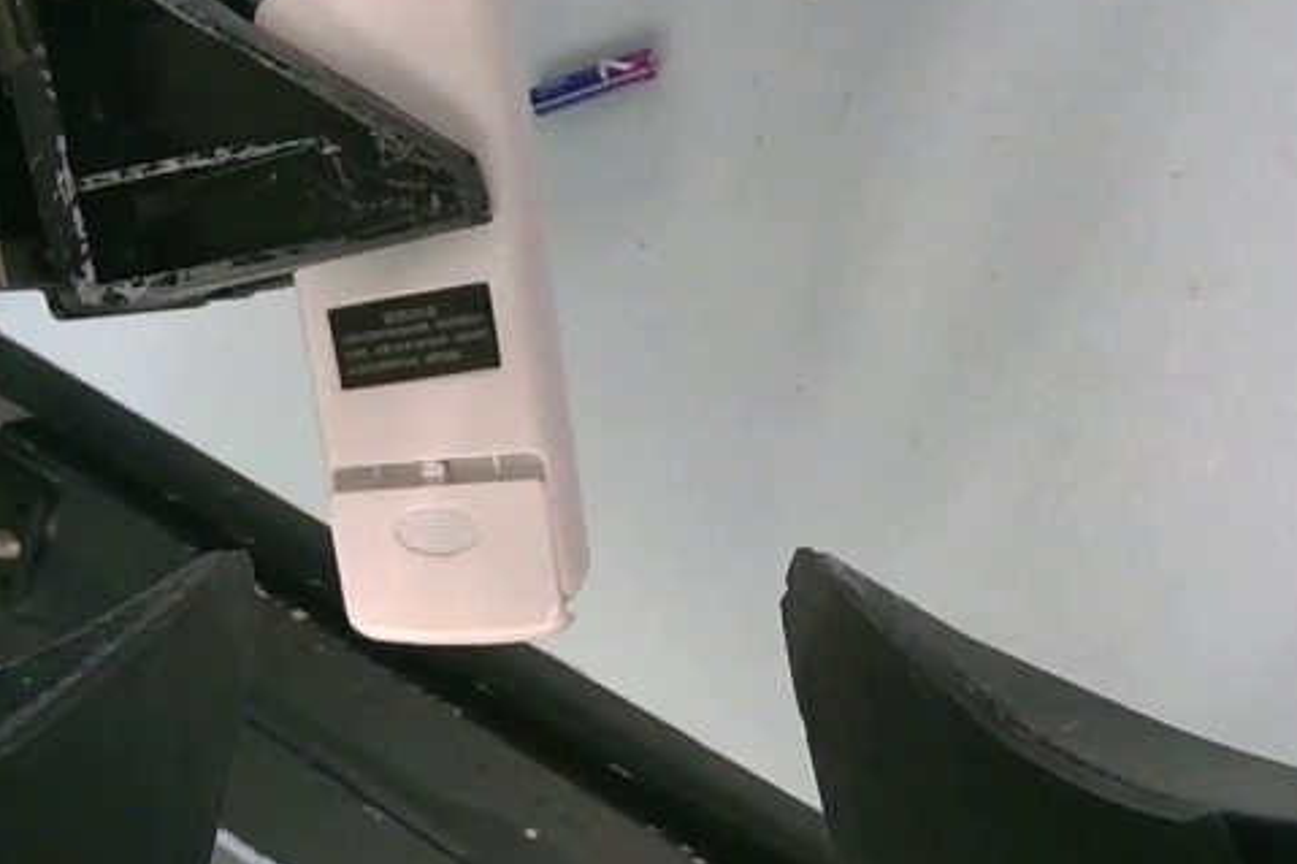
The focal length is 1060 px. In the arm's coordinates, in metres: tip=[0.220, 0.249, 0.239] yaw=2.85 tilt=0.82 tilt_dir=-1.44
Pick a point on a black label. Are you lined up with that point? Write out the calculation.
Black label: at (440, 331)
Spot straight below the gripper: (800, 398)
Gap right in the picture ≈ -0.041 m
Gap up in the picture ≈ 0.030 m
Picture right, in the arm's axes = (cos(yaw), sin(yaw)) = (cos(2.85), sin(2.85)) = (-0.958, 0.287)
Picture up, in the arm's axes = (-sin(yaw), cos(yaw)) = (-0.287, -0.958)
Move = gap right * picture right + gap up * picture up = -0.041 * (-0.958, 0.287) + 0.030 * (-0.287, -0.958) = (0.031, -0.041) m
Goal = tip + move = (0.220, 0.249) + (0.031, -0.041) = (0.251, 0.208) m
Distance to move = sqrt(0.031^2 + (-0.041)^2) = 0.051 m
Lined up (within 0.02 m)? 0.051 >= 0.02, so no
